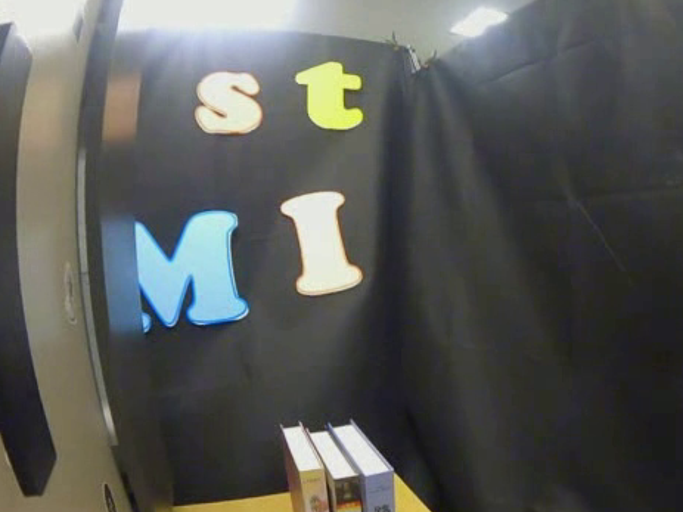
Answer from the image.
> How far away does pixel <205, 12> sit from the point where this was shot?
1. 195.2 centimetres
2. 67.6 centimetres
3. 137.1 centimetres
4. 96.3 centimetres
3
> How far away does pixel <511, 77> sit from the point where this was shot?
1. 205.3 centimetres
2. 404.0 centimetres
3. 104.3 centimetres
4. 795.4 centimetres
3
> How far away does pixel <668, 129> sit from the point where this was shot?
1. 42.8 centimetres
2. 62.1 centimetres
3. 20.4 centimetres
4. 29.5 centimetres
2
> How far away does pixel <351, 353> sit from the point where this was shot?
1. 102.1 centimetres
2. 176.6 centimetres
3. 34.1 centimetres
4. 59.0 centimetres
1
